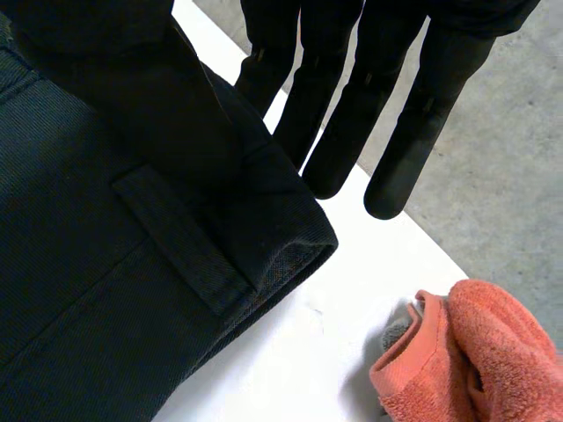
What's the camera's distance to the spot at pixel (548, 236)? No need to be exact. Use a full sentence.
Looking through the camera, the spot at pixel (548, 236) is about 55 centimeters away.
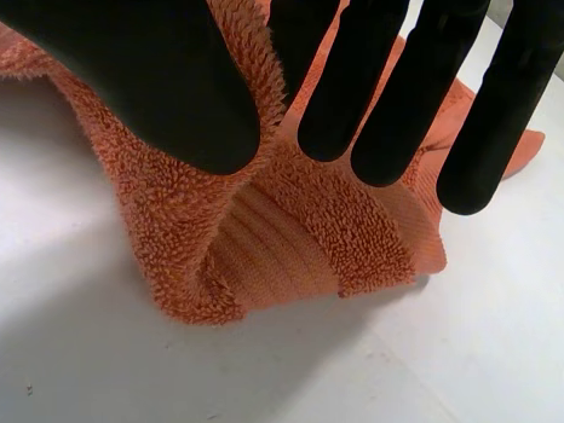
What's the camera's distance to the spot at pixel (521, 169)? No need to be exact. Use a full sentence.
Looking through the camera, the spot at pixel (521, 169) is about 33 centimeters away.
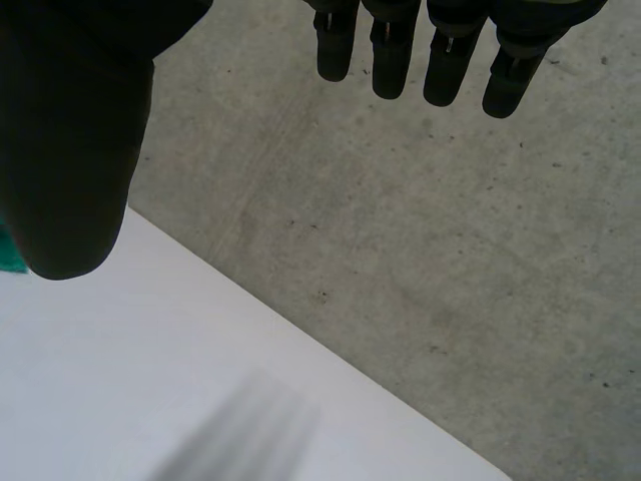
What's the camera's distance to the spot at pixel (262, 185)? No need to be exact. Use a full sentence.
Looking through the camera, the spot at pixel (262, 185) is about 70 centimeters away.
